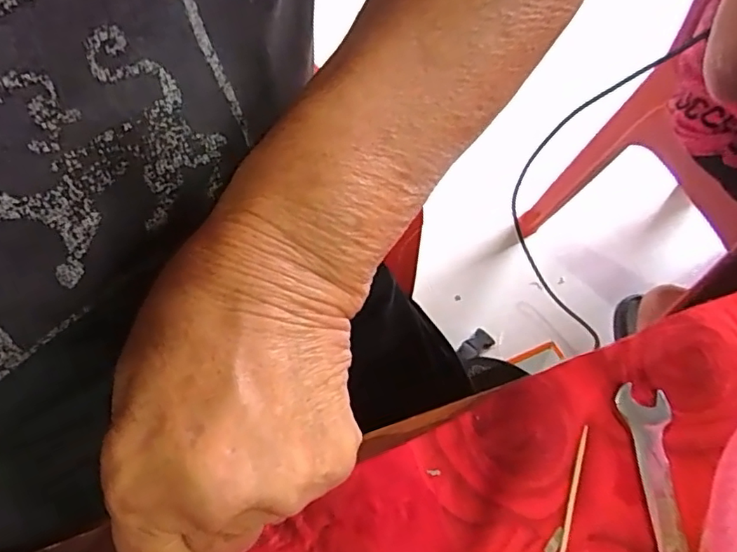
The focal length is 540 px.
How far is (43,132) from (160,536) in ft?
0.382

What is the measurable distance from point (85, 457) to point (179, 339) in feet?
0.309

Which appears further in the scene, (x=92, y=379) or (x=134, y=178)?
(x=92, y=379)

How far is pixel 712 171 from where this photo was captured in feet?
1.918

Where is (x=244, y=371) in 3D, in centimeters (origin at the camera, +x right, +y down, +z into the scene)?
(-3.6, 2.7, 15.0)

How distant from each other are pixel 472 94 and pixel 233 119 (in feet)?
0.255

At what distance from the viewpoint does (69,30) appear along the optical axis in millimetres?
130

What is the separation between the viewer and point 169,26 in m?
0.151

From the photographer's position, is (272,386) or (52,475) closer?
(272,386)

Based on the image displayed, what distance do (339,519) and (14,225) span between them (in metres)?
0.166

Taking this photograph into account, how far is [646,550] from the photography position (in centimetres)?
23.2

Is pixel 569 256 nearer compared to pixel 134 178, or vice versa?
pixel 134 178

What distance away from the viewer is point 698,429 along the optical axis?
253 mm

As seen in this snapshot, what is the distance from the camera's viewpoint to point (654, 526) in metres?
0.237

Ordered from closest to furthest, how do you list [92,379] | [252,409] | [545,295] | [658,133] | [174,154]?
1. [252,409]
2. [174,154]
3. [92,379]
4. [658,133]
5. [545,295]

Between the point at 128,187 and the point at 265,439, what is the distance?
0.290 ft

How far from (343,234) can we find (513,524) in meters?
0.143

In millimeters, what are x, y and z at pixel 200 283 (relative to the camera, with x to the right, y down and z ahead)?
(-51, 2, 155)

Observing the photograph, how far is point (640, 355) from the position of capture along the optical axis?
0.272m

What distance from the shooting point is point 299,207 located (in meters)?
0.162

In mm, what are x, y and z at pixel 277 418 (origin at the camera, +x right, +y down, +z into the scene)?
(-27, 41, 150)

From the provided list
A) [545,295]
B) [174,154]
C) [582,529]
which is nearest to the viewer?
[174,154]

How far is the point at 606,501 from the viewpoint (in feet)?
0.792
